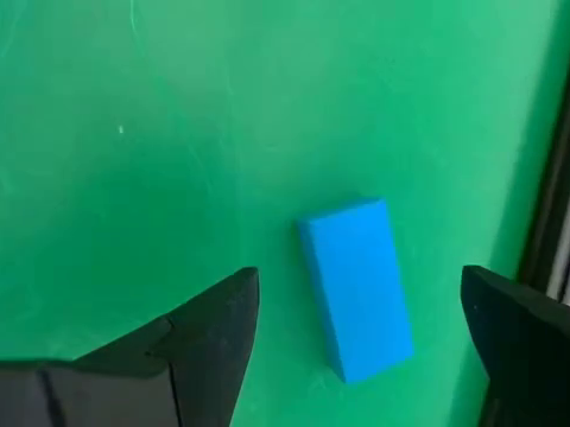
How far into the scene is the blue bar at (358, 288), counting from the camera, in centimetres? 12.6 centimetres
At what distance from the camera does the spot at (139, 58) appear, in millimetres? 114 millimetres
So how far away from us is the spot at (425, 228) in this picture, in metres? 0.152 metres
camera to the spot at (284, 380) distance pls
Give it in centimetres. 13.7 centimetres
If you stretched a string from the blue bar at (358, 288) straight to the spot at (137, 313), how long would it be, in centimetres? 6.9 centimetres
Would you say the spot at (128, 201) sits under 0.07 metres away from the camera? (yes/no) no
